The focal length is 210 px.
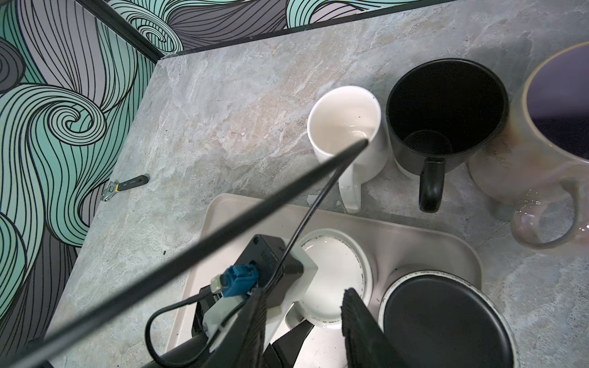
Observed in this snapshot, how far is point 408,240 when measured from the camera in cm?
24.3

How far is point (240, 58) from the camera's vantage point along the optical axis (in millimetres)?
461

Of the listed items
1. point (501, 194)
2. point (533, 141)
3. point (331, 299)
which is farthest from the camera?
point (501, 194)

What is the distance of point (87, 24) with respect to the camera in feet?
1.64

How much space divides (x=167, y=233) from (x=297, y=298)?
0.36m

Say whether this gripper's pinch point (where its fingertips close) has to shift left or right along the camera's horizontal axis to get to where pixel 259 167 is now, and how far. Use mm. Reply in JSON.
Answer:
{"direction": "left", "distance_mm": 73}

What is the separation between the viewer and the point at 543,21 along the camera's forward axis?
0.26 meters

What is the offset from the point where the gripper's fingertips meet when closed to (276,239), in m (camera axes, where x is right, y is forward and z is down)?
(-0.016, 0.042, -0.014)

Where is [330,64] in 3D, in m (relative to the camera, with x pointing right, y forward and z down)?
(0.048, 0.362, -0.190)

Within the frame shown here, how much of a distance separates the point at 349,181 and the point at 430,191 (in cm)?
7.2

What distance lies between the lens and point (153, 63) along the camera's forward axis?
0.63m

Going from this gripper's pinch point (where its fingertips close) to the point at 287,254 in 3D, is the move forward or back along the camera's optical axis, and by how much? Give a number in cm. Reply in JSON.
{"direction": "forward", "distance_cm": 3.4}

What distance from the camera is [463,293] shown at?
13.9cm

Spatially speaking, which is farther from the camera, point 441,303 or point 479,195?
point 479,195

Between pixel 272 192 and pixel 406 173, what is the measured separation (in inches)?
7.70

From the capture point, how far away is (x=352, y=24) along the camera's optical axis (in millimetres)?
368

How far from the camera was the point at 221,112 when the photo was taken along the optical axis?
17.13 inches

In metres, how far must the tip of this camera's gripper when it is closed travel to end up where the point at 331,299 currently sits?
0.10

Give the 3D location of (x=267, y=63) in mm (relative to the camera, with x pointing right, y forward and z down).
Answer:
(-72, 424, -226)

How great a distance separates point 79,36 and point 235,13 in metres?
0.38

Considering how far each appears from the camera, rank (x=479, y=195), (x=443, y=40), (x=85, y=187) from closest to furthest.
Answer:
(x=479, y=195) → (x=443, y=40) → (x=85, y=187)

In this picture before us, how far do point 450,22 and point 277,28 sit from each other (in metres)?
0.33

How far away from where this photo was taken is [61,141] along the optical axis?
48.3 centimetres

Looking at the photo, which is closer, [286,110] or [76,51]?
[286,110]

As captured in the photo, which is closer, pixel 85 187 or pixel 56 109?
pixel 56 109

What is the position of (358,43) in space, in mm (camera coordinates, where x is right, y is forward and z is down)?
(94, 352, -219)

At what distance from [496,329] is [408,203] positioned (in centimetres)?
14.3
